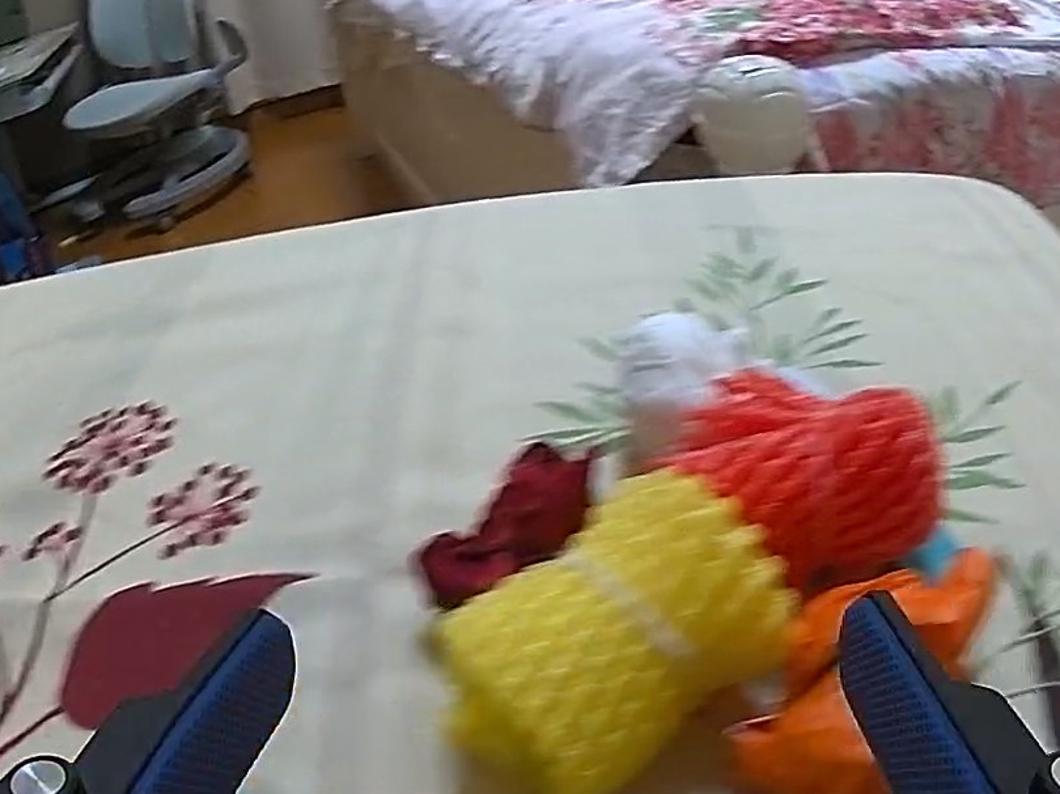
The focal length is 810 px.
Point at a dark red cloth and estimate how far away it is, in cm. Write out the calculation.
Pixel: (534, 516)
Opposite edges: (435, 602), (589, 455)
Span in pixels = √((589 − 435)² + (602 − 455)²) = 213 px
Real span ≈ 5.7 cm
Depth = focal length × real span / span in pixels = 810 × 5.7 / 213 = 21.7 cm
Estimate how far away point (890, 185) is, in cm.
40.4
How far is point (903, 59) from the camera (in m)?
0.683
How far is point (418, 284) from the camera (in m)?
0.353
